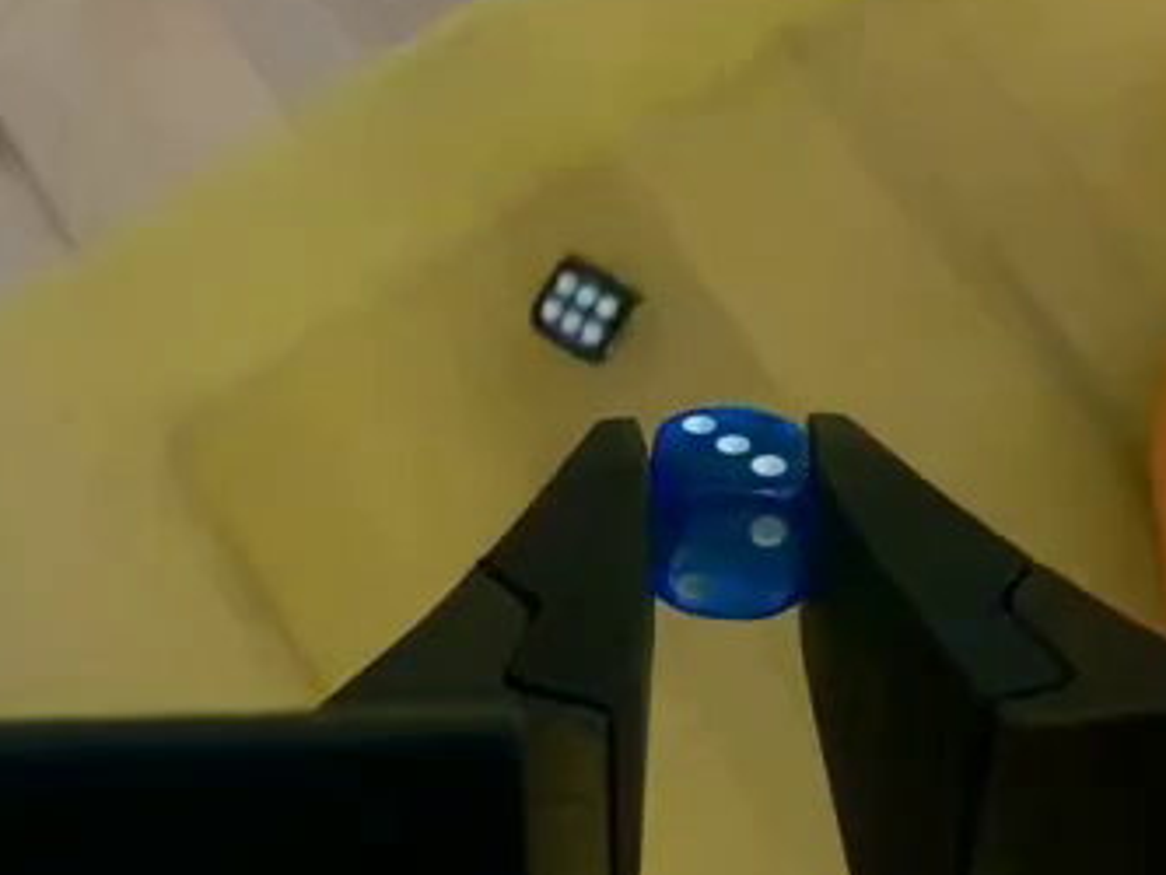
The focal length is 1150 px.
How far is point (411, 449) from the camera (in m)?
0.196
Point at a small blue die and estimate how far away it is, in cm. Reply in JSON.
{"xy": [730, 460], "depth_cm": 9.7}
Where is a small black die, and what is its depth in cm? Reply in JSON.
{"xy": [583, 309], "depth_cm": 17.9}
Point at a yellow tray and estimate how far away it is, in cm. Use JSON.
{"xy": [817, 103], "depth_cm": 18.9}
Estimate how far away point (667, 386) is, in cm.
19.1
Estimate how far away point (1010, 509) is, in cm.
18.3
